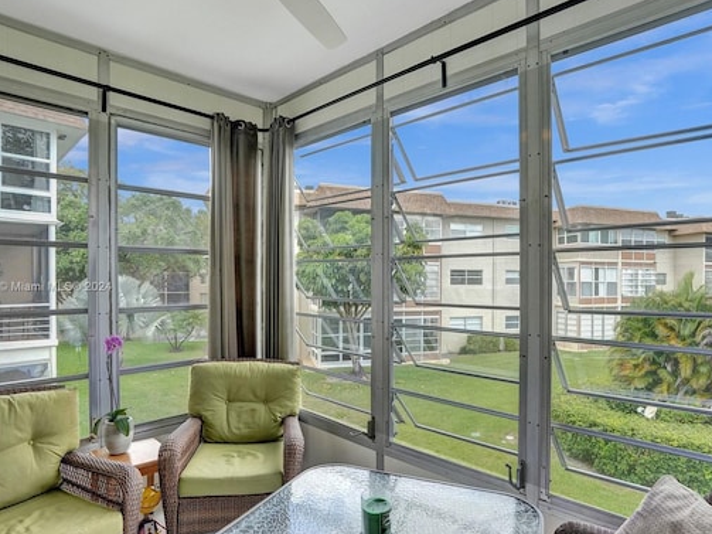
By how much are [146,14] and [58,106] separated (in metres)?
0.82

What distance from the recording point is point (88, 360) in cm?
283

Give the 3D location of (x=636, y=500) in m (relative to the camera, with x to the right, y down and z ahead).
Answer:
(1.22, 1.02, 1.74)

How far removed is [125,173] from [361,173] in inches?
64.3

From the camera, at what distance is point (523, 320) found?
6.82ft

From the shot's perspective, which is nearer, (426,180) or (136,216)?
(426,180)

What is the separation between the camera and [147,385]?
10.2 ft

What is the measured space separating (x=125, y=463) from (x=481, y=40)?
9.23 feet

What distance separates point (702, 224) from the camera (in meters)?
1.63

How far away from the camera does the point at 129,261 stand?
309 centimetres

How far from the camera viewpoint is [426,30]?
8.47 ft

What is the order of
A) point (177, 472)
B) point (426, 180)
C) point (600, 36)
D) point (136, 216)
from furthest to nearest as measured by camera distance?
point (136, 216), point (426, 180), point (177, 472), point (600, 36)

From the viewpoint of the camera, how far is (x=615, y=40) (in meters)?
1.89

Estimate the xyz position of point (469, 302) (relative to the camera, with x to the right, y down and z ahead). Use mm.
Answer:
(654, 206, 2405)

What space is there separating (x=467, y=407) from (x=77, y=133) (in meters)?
2.95

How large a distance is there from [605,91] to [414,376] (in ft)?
5.99

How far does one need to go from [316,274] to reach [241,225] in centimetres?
71

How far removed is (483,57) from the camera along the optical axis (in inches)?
90.3

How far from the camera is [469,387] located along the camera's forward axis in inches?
93.4

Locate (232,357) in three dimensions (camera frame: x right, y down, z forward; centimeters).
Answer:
(-93, 70, 329)

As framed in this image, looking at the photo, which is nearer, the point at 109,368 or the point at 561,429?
the point at 561,429

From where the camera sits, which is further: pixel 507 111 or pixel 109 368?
pixel 109 368

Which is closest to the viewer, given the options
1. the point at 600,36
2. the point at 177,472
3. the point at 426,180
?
the point at 600,36
